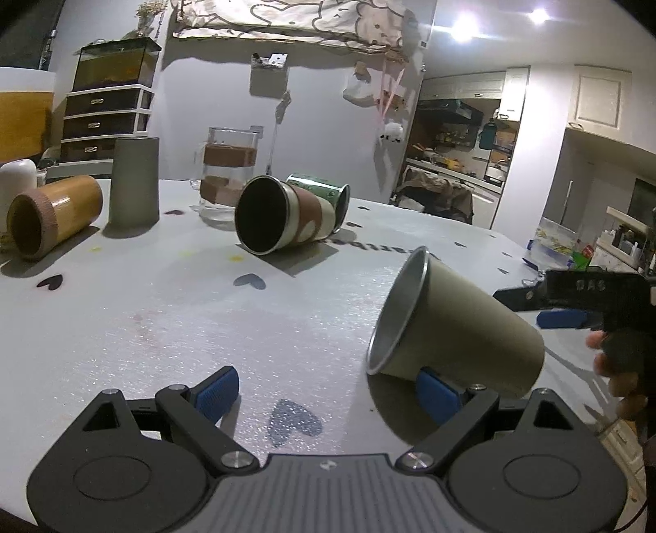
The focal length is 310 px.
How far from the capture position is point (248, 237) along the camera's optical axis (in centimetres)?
32.6

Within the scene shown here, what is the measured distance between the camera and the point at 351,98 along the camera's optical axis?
3.550ft

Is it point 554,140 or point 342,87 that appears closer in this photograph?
point 342,87

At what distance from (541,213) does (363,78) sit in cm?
134.4

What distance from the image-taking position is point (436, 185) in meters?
1.32

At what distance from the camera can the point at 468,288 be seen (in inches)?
5.56

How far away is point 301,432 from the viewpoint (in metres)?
0.14

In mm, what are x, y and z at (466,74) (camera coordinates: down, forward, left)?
(-2127, 2096, -1324)

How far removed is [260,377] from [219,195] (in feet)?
0.97

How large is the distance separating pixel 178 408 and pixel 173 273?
198 millimetres

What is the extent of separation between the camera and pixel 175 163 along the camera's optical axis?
105.8cm

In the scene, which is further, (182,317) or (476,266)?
(476,266)

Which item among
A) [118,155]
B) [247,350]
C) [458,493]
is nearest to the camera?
[458,493]

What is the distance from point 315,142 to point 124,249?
1091 mm

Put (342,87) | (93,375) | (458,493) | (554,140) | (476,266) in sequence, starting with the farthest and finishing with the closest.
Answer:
(554,140)
(342,87)
(476,266)
(93,375)
(458,493)

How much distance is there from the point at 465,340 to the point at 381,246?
1.031ft

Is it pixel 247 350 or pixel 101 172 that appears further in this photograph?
pixel 101 172

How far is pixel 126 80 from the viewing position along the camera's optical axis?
0.69 meters

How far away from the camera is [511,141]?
1889 mm

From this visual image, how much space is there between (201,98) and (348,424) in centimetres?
128.4

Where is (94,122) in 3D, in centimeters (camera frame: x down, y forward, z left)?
(-61.8, 70.2, 81.3)

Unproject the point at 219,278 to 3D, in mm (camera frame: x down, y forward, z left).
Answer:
(-18, 256, 94)

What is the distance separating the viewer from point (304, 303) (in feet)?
0.82
